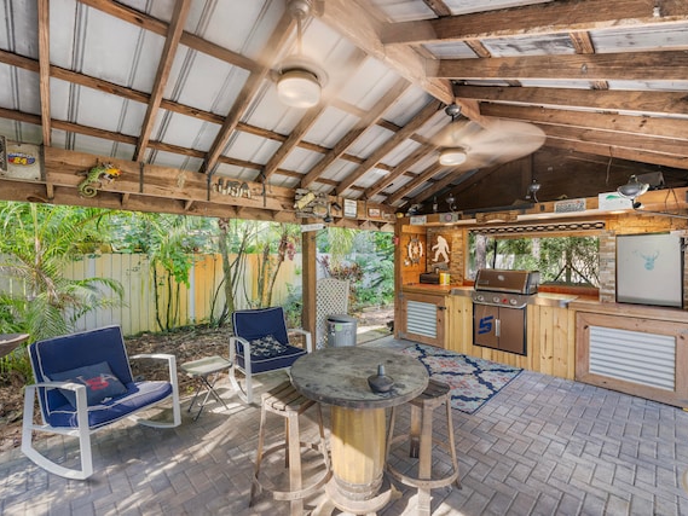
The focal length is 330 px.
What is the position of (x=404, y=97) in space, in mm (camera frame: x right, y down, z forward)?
(665, -1770, 3581)

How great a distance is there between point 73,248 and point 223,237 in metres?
2.21

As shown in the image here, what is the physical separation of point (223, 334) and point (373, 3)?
19.0 ft

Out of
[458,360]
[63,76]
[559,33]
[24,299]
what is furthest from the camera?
[458,360]

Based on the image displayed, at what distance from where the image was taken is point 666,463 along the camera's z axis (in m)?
2.66

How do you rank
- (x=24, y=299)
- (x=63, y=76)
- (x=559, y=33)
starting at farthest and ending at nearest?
(x=24, y=299)
(x=63, y=76)
(x=559, y=33)

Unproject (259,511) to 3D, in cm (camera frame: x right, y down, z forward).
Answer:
(-56, 168, 216)

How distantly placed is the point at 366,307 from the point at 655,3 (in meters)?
8.48

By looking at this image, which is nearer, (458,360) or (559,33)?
(559,33)

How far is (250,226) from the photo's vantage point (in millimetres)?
6675

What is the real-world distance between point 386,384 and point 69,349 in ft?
9.39

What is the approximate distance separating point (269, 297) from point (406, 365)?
202 inches

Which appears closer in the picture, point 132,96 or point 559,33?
point 559,33

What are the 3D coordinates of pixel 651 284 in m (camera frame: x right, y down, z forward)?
(3.85, 0.33, 4.07)

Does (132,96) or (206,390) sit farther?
(206,390)

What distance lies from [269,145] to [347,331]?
3122 mm

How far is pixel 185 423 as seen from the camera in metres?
3.28

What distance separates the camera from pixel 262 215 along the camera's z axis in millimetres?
4865

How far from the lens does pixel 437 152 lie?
5060 mm

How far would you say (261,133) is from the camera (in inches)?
142

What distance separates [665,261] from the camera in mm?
3954

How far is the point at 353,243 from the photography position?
9.59 m

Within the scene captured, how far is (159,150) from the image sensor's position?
3406 mm
